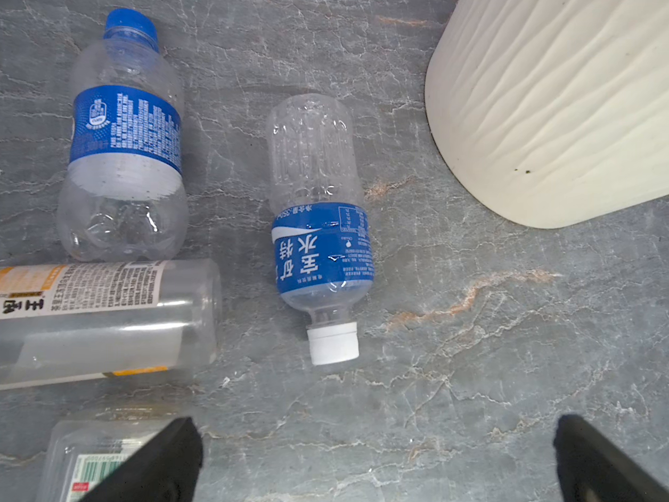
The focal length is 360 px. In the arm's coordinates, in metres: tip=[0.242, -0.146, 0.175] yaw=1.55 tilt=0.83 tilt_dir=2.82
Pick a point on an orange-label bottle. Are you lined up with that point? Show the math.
Orange-label bottle: at (55, 318)
Where the gripper would land if lowered vertically: (291, 394)
Error right in the picture ≈ -0.119 m
Error up in the picture ≈ 0.039 m
Picture right, in the arm's axes = (cos(yaw), sin(yaw)) = (cos(1.55), sin(1.55)) = (0.021, 1.000)
Picture up, in the arm's axes = (-sin(yaw), cos(yaw)) = (-1.000, 0.021)
Move = error right × picture right + error up × picture up = -0.119 × (0.021, 1.000) + 0.039 × (-1.000, 0.021) = (-0.041, -0.118) m
Goal = tip + move = (0.242, -0.146) + (-0.041, -0.118) = (0.201, -0.264) m
Distance to move = √((-0.041)² + (-0.118)²) = 0.125 m
Lined up (within 0.02 m)? 0.125 ≥ 0.02, so no
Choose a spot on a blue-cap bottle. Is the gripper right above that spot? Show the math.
Blue-cap bottle: at (124, 143)
Where the gripper would land if lowered vertically: (291, 394)
Error right in the picture ≈ -0.106 m
Error up in the picture ≈ 0.128 m
Picture right, in the arm's axes = (cos(yaw), sin(yaw)) = (cos(1.55), sin(1.55)) = (0.021, 1.000)
Picture up, in the arm's axes = (-sin(yaw), cos(yaw)) = (-1.000, 0.021)
Move = error right × picture right + error up × picture up = -0.106 × (0.021, 1.000) + 0.128 × (-1.000, 0.021) = (-0.130, -0.103) m
Goal = tip + move = (0.242, -0.146) + (-0.130, -0.103) = (0.112, -0.249) m
Distance to move = √((-0.130)² + (-0.103)²) = 0.166 m
Lined up (within 0.02 m)? 0.166 ≥ 0.02, so no
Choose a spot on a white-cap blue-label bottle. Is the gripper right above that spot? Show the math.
White-cap blue-label bottle: at (321, 231)
Where the gripper would land if lowered vertically: (291, 394)
Error right in the picture ≈ 0.005 m
Error up in the picture ≈ 0.088 m
Picture right, in the arm's axes = (cos(yaw), sin(yaw)) = (cos(1.55), sin(1.55)) = (0.021, 1.000)
Picture up, in the arm's axes = (-sin(yaw), cos(yaw)) = (-1.000, 0.021)
Move = error right × picture right + error up × picture up = 0.005 × (0.021, 1.000) + 0.088 × (-1.000, 0.021) = (-0.088, 0.007) m
Goal = tip + move = (0.242, -0.146) + (-0.088, 0.007) = (0.154, -0.139) m
Distance to move = √((-0.088)² + 0.007²) = 0.088 m
Lined up (within 0.02 m)? 0.088 ≥ 0.02, so no
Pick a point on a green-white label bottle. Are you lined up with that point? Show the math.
Green-white label bottle: at (84, 462)
Where the gripper would land if lowered vertically: (291, 394)
Error right in the picture ≈ -0.096 m
Error up in the picture ≈ -0.019 m
Picture right, in the arm's axes = (cos(yaw), sin(yaw)) = (cos(1.55), sin(1.55)) = (0.021, 1.000)
Picture up, in the arm's axes = (-sin(yaw), cos(yaw)) = (-1.000, 0.021)
Move = error right × picture right + error up × picture up = -0.096 × (0.021, 1.000) + (-0.019) × (-1.000, 0.021) = (0.017, -0.096) m
Goal = tip + move = (0.242, -0.146) + (0.017, -0.096) = (0.259, -0.242) m
Distance to move = √(0.017² + (-0.096)²) = 0.097 m
Lined up (within 0.02 m)? 0.097 ≥ 0.02, so no
